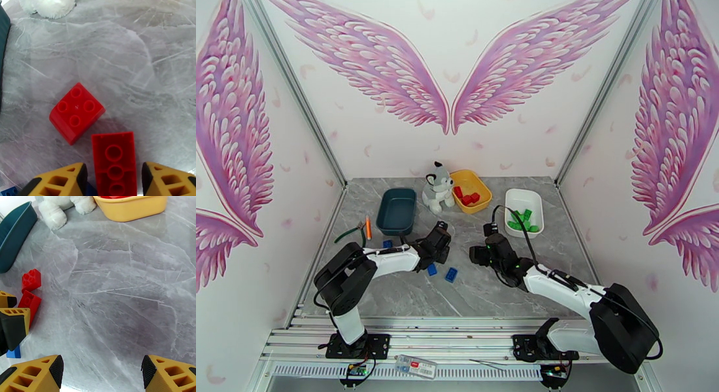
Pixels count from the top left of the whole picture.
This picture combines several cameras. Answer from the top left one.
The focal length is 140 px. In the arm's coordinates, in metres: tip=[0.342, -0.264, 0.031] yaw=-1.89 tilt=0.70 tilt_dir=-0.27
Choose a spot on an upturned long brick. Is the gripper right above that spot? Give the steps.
Upturned long brick: at (113, 145)
Where the gripper would land: (118, 166)
Gap right in the image ≈ -0.005 m
Gap up in the image ≈ 0.017 m
Image right, in the arm's axes = (cos(yaw), sin(yaw)) = (cos(-1.89), sin(-1.89)) = (-0.314, -0.949)
Image up, in the arm's axes = (-sin(yaw), cos(yaw)) = (0.949, -0.314)
Move = gap right * image right + gap up * image up = -0.005 * (-0.314, -0.949) + 0.017 * (0.949, -0.314) = (0.018, -0.001) m
Goal = tip + move = (0.342, -0.264) + (0.018, -0.001) = (0.360, -0.265) m
Distance to move = sqrt(0.018^2 + (-0.001)^2) = 0.018 m
Lined up (within 0.02 m)? 0.018 < 0.02, so yes
